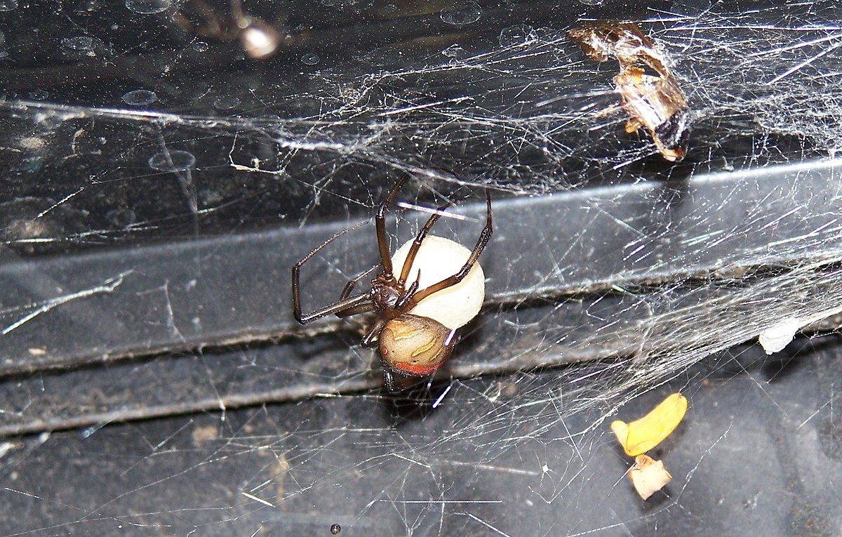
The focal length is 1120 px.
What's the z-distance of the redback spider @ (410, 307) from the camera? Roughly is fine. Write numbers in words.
thirteen centimetres

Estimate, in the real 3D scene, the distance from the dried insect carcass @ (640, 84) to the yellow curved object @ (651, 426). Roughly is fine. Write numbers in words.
four centimetres

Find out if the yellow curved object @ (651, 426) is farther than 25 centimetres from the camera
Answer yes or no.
no

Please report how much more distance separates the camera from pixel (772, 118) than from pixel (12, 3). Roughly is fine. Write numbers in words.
two centimetres

